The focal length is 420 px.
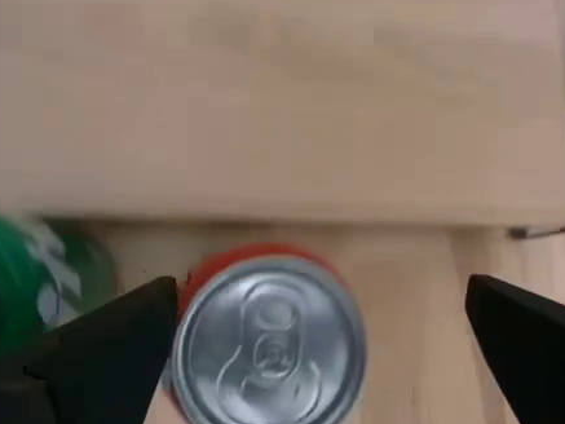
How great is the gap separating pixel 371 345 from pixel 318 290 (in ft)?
0.459

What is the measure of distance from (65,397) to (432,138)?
0.204 metres

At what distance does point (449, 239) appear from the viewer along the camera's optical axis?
0.259 meters

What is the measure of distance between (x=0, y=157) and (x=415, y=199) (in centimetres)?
19.7

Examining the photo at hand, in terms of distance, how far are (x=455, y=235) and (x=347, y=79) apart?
0.120 meters

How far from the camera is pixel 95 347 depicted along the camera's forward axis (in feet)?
0.229

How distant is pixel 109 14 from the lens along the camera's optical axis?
20.3cm

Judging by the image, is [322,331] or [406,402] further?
[406,402]

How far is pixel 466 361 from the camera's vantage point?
0.825 ft

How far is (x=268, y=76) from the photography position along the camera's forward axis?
211 mm

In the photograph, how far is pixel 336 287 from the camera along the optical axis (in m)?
0.123

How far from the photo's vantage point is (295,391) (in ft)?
0.384

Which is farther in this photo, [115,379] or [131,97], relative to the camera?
[131,97]

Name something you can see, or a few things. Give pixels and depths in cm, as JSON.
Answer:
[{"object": "red can", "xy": [268, 345], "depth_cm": 11.7}]

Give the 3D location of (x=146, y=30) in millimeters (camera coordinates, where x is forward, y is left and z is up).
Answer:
(205, 66, 88)

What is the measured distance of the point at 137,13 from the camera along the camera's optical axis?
20.5 centimetres

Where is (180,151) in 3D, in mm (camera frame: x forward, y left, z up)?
(200, 48, 28)

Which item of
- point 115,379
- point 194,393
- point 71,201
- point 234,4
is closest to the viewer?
point 115,379
